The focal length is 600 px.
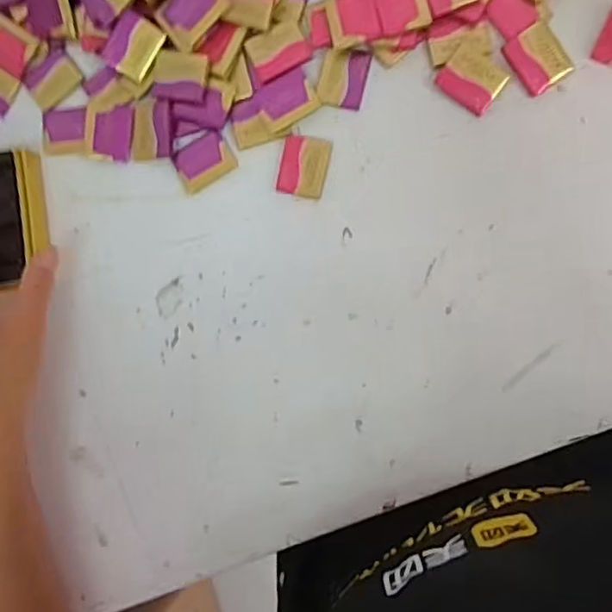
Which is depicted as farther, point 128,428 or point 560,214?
point 128,428

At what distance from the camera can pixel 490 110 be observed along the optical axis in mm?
400

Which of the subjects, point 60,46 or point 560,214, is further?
point 60,46

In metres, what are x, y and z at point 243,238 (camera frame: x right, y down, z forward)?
(-0.044, -0.047, 0.422)

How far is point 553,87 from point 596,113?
3.2 cm

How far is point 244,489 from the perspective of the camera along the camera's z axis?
422 millimetres

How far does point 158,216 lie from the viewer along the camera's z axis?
432mm

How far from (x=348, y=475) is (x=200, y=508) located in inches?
4.26

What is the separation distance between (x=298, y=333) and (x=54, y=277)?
0.599ft

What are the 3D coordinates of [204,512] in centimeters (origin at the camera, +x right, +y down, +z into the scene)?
(-7.2, 14.6, 42.6)

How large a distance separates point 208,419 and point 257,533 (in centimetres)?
8.6

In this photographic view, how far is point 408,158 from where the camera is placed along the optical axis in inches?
16.09

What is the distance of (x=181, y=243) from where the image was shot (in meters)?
0.43

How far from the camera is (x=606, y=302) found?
38.9 cm

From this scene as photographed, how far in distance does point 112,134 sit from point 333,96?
0.16 metres

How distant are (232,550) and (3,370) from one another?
196 mm

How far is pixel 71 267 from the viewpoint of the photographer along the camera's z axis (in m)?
0.44

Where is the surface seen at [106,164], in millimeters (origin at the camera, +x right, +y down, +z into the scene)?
(-144, -102, 435)

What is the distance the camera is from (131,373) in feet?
1.43

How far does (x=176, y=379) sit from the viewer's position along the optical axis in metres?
0.43
